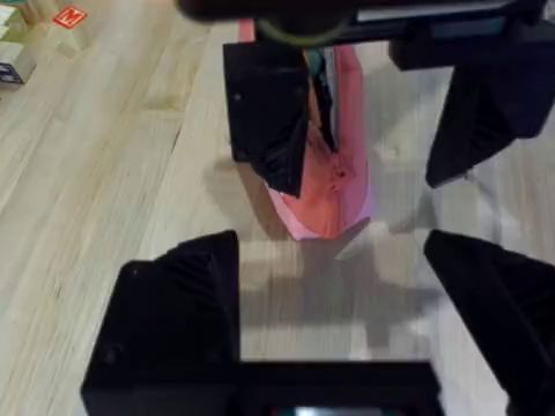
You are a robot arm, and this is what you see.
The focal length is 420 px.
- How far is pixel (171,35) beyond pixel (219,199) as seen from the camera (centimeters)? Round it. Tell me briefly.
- Estimated 10 cm.
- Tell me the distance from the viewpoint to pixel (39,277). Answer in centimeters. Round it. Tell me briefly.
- Roughly 34 cm from the viewpoint.
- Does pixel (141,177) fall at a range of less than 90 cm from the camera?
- yes
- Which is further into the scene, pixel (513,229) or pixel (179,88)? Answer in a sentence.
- Pixel (179,88) is farther.
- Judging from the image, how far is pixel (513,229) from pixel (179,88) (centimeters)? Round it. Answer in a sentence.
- My estimate is 34 cm.
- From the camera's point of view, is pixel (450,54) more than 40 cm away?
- no
